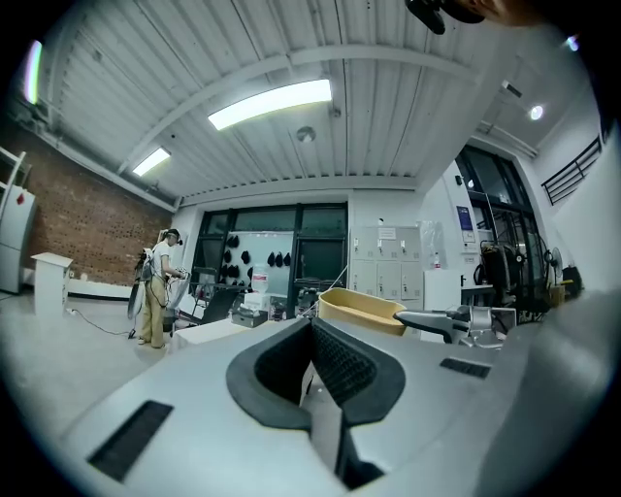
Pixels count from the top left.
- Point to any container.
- (361, 309)
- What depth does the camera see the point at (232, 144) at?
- 228 cm
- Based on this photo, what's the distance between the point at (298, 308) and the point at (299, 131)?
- 335 cm
